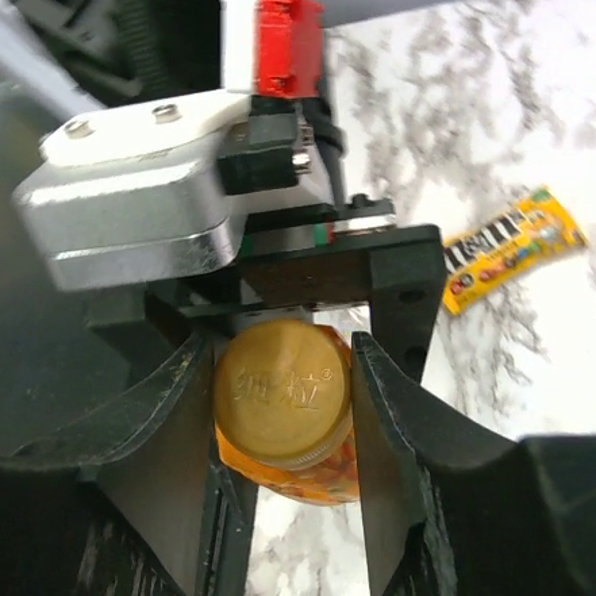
[request] The bottle at x=283, y=373: how wide? Use cm.
[reply] Something like 2.3 centimetres.
[request] camera to the bottle at x=283, y=373 distance pls
Use cm.
[reply] About 14.1 centimetres.
